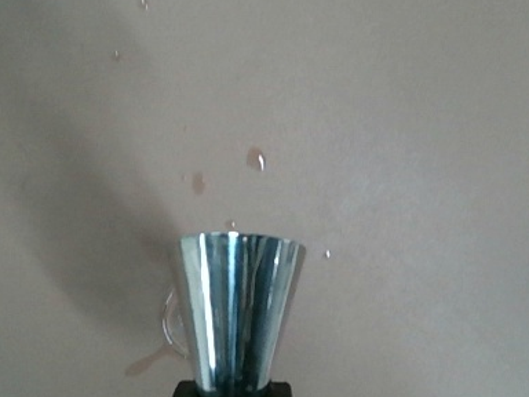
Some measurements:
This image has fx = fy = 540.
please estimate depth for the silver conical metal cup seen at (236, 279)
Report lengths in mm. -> Its depth is about 141 mm.
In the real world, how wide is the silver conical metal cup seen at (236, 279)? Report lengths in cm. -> roughly 2.7 cm
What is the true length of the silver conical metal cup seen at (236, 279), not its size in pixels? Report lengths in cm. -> Probably 4.5 cm.
